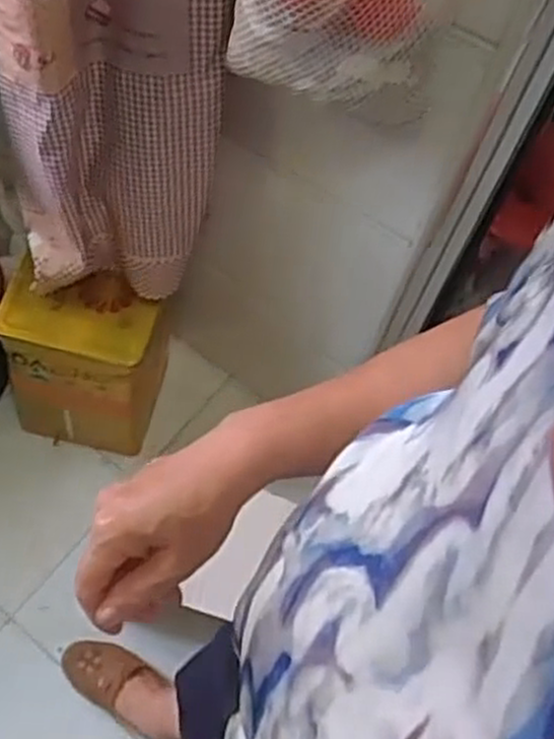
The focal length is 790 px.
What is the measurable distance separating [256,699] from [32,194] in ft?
2.809

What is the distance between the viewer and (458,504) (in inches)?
11.91

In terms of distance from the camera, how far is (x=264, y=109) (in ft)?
3.204

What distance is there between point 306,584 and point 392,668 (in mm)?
49

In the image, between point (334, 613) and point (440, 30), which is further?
point (440, 30)

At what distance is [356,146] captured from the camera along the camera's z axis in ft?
2.810

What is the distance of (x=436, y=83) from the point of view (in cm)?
78.4

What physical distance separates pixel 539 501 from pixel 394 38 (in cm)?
56.4

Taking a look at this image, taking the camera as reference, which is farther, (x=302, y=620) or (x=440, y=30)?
(x=440, y=30)

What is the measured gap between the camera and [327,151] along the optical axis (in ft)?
2.831

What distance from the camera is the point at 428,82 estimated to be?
77.1cm

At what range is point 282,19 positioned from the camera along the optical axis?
0.707 m

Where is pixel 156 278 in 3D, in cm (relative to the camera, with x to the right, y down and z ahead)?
(-17.5, -13.3, 113.8)

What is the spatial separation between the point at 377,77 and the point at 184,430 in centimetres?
88.1

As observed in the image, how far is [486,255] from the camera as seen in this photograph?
4.813 ft

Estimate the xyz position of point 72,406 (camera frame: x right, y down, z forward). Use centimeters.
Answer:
(-33.1, 5.9, 127.1)

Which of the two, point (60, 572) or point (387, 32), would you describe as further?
point (60, 572)

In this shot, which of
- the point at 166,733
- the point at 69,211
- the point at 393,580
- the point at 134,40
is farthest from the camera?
the point at 166,733

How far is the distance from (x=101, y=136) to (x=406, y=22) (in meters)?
0.413

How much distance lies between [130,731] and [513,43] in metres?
1.049

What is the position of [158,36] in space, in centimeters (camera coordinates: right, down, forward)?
(-12.9, -36.8, 83.5)

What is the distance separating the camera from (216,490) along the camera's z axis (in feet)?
1.505

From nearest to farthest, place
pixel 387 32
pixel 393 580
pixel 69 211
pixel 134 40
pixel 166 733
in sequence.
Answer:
pixel 393 580 → pixel 387 32 → pixel 134 40 → pixel 69 211 → pixel 166 733
